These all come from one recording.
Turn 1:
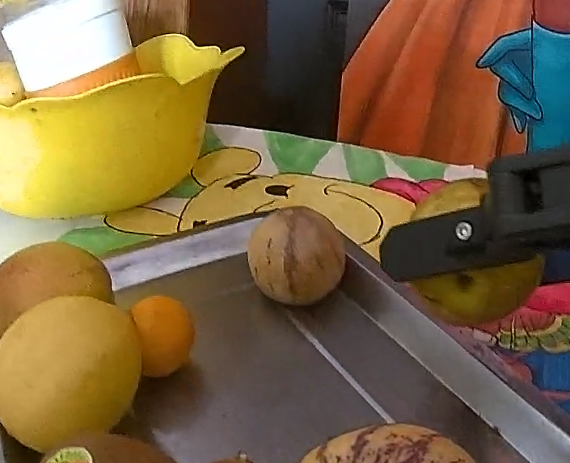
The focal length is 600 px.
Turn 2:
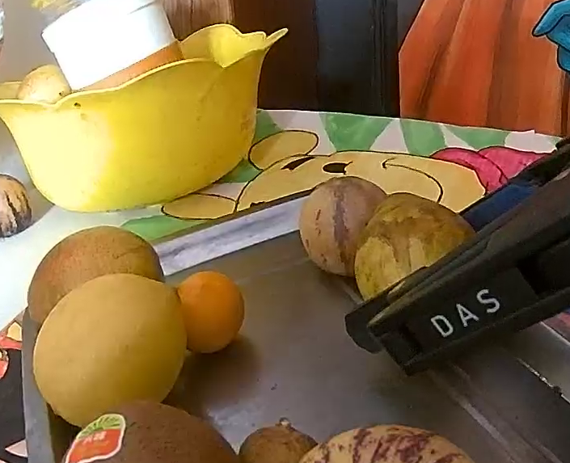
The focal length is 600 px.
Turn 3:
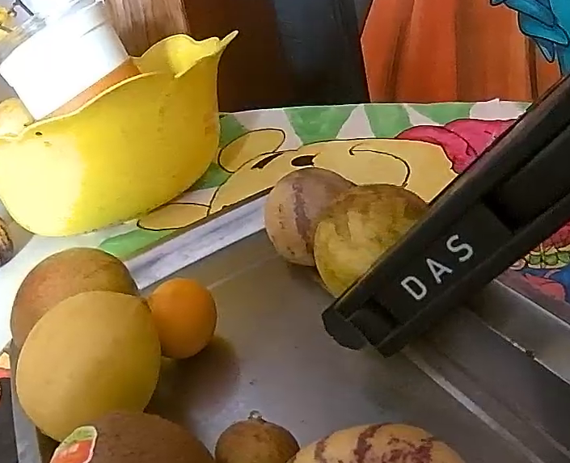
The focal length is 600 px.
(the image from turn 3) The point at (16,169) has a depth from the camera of 360 mm.
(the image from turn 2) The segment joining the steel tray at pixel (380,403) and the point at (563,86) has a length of 578 mm.
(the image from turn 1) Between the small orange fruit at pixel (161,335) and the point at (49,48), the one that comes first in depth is the small orange fruit at pixel (161,335).
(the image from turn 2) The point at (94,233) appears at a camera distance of 258 mm.
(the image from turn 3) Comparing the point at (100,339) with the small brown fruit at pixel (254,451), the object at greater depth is the point at (100,339).
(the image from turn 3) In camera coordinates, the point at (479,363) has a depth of 206 mm.
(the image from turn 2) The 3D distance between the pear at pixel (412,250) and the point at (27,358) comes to 173 mm.
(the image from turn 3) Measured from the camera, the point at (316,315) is 258 mm away.
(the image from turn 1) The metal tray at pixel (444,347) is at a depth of 248 mm.
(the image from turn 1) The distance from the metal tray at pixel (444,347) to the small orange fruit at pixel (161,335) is 120 mm.
